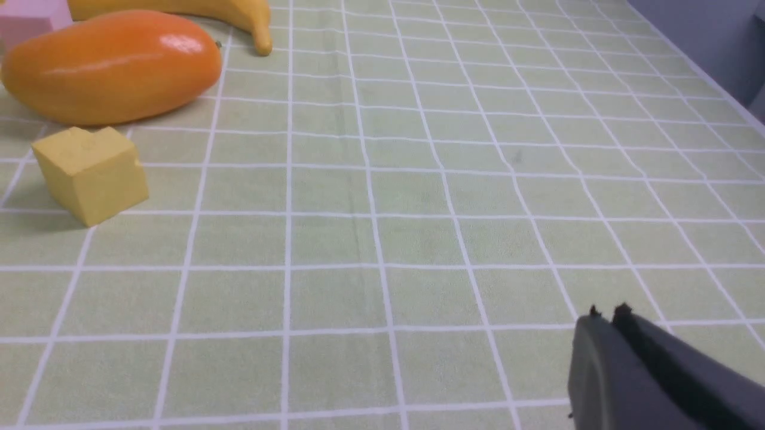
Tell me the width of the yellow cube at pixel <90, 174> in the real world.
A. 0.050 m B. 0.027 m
A. 0.050 m
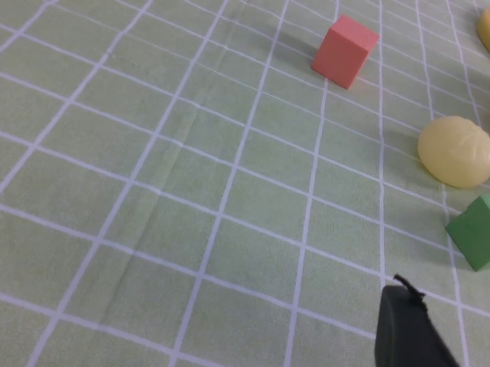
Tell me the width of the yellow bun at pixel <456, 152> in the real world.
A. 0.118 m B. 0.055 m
B. 0.055 m
